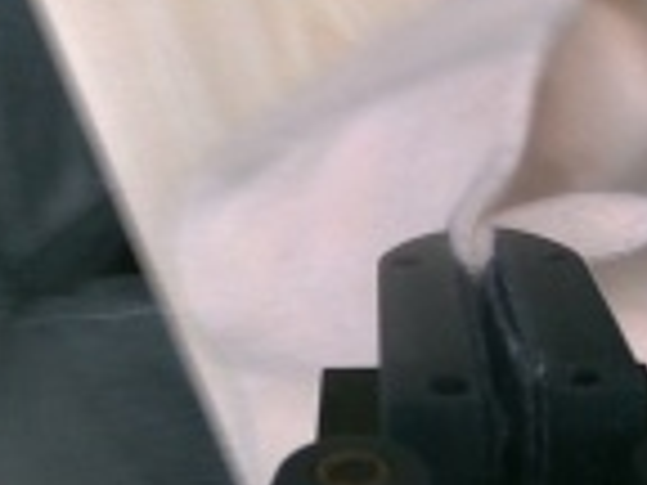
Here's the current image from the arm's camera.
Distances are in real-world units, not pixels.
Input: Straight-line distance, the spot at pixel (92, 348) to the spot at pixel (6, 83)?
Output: About 113 mm apart.
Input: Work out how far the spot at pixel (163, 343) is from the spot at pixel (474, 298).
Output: It's about 317 mm.
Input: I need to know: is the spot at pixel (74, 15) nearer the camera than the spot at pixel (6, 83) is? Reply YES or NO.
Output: YES.
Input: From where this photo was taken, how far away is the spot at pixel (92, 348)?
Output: Roughly 412 mm from the viewpoint.
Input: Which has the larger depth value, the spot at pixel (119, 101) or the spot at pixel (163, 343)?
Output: The spot at pixel (163, 343), it's more distant.
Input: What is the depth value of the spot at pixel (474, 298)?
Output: 104 mm, roughly.
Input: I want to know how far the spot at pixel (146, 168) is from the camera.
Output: 276 mm.
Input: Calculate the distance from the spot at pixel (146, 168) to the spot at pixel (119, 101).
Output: My estimate is 21 mm.
